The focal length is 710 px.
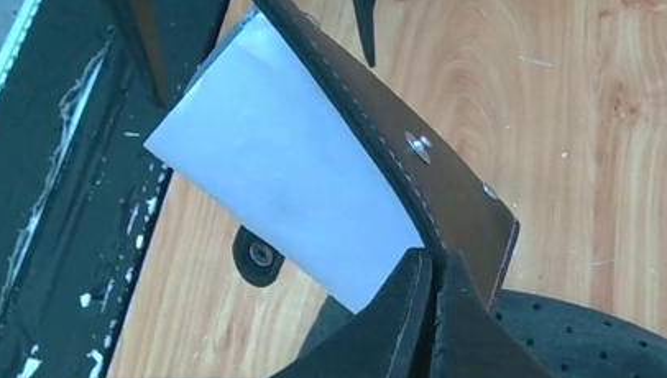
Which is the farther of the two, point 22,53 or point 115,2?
point 22,53

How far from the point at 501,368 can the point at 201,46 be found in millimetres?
434

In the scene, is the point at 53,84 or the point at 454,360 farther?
the point at 53,84

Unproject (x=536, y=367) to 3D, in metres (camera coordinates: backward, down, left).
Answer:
(-0.082, 0.021, -0.024)

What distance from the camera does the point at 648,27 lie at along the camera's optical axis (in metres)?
0.461

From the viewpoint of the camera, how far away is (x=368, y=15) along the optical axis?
29.0cm

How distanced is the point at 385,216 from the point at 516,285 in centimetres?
22.7

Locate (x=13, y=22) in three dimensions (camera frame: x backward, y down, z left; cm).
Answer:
(-50.8, -11.0, 20.6)

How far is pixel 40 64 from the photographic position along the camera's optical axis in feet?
1.611

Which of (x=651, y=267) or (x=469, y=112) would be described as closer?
(x=651, y=267)

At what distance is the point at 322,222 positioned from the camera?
8.08 inches

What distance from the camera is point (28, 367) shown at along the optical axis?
1.373 feet

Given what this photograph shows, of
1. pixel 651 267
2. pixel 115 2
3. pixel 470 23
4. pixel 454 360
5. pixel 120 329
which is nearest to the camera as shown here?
pixel 454 360

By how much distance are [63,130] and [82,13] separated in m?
0.087

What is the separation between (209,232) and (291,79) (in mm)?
260

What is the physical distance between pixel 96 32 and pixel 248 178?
1.100 feet

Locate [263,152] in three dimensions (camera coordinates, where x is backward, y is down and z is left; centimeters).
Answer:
(-20.1, -1.0, 1.8)

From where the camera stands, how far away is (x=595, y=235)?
40.8 cm

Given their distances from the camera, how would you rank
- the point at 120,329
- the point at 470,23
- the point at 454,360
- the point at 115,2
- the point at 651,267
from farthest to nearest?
1. the point at 470,23
2. the point at 120,329
3. the point at 651,267
4. the point at 115,2
5. the point at 454,360

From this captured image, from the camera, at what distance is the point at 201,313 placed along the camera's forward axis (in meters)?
0.419

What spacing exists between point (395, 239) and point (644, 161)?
285 millimetres

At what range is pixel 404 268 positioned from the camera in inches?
5.22

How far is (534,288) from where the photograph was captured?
0.400m
